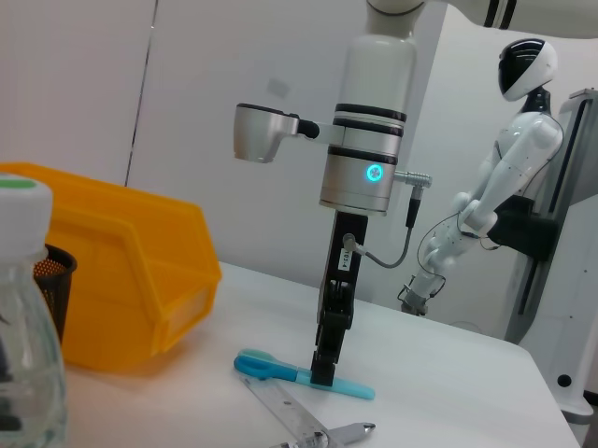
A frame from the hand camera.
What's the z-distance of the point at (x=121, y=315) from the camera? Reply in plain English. I'd say 0.42 m.
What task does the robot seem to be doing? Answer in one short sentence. A robot arm seems to be gripping or reaching for a blue item on the white table.
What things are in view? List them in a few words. robot arms, yellow bin, clear bottle, black mesh cup, blue item, silver items, white table
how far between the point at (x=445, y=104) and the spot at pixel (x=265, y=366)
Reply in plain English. Somewhere around 2.00 m.
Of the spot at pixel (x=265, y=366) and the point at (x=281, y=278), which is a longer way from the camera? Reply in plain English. the point at (x=281, y=278)
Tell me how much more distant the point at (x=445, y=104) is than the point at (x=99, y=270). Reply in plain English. It's 1.87 m deeper.
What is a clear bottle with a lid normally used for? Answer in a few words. holding liquids
